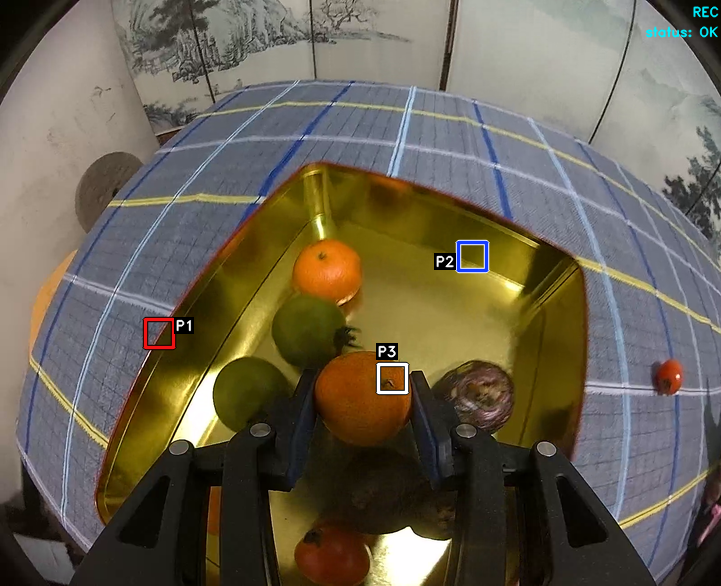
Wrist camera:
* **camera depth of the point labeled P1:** 98 millimeters
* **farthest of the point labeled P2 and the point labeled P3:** The point labeled P2
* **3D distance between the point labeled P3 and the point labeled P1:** 101 millimeters
